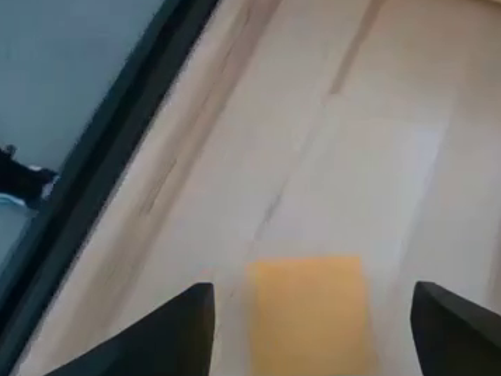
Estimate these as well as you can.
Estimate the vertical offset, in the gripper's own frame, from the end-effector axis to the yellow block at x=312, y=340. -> 0.027 metres down.
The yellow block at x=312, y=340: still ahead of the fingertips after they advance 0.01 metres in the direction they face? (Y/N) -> Y.
